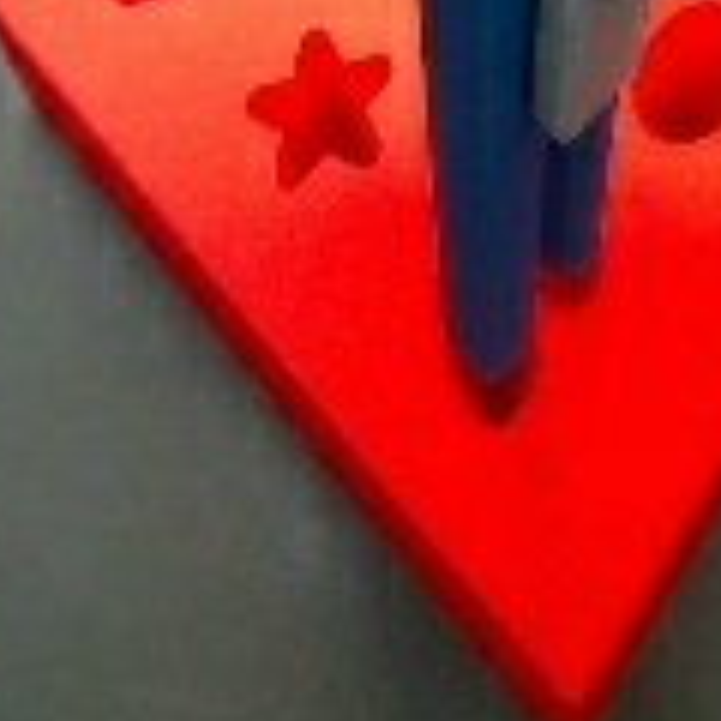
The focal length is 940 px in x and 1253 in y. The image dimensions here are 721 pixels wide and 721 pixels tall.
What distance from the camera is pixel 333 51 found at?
0.794 feet

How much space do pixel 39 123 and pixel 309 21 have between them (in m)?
0.113

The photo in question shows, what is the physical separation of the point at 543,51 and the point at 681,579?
5.50 inches

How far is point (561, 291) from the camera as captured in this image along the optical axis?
0.209m

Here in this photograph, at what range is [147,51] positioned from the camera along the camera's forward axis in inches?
9.88

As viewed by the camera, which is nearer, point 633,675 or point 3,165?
point 633,675

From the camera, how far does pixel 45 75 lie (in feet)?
0.845

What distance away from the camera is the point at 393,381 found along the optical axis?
0.209 metres

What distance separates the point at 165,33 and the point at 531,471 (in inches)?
5.21

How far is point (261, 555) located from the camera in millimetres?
253

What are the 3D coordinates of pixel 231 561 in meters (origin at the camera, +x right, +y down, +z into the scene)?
(-0.032, 0.038, 0.254)

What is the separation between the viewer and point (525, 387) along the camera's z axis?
20.6cm

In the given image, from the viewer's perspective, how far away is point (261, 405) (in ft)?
0.875

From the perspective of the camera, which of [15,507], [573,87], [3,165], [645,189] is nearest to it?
[573,87]

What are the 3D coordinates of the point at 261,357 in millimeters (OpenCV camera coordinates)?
(-24, -1, 239)

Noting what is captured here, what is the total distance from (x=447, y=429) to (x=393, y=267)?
0.033 meters

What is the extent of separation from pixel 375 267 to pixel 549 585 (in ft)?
0.220

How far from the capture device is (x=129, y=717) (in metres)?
0.245

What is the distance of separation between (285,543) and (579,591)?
0.090 m

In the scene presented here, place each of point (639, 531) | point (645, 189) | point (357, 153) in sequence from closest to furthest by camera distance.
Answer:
point (639, 531) → point (645, 189) → point (357, 153)

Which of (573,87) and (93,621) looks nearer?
(573,87)

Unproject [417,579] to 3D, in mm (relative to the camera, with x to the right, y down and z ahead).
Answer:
(15, 41, 243)

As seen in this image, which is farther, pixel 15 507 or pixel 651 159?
pixel 15 507
